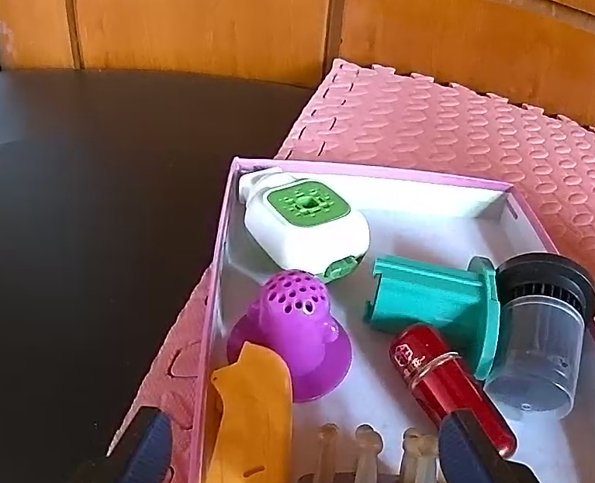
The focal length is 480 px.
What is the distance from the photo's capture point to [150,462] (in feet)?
0.289

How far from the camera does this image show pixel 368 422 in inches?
7.53

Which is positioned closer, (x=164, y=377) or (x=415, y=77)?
(x=164, y=377)

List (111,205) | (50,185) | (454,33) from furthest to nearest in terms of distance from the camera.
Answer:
(454,33) > (50,185) > (111,205)

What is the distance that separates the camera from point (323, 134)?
0.390 meters

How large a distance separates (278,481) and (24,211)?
304 millimetres

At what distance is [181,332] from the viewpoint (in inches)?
8.91

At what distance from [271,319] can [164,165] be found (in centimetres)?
24.0

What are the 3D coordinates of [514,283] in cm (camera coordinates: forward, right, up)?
(20.8, 10.2, -1.8)

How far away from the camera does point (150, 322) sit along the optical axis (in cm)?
24.4

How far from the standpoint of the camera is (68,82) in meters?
0.577

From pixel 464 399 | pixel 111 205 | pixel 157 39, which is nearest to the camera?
pixel 464 399

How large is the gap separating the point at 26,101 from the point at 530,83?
2.063 ft

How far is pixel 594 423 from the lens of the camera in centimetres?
19.1

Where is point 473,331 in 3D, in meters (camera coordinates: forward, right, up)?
(0.200, 0.079, -0.039)

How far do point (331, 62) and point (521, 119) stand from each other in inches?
9.25

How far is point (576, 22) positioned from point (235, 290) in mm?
488

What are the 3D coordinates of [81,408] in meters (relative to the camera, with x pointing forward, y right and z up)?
(0.200, -0.103, -0.077)

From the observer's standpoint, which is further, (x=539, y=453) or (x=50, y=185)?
(x=50, y=185)

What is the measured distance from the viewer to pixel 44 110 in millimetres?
503

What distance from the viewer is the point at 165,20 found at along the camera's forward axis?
22.56 inches

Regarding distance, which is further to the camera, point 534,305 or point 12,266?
point 12,266

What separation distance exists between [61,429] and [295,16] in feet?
1.666
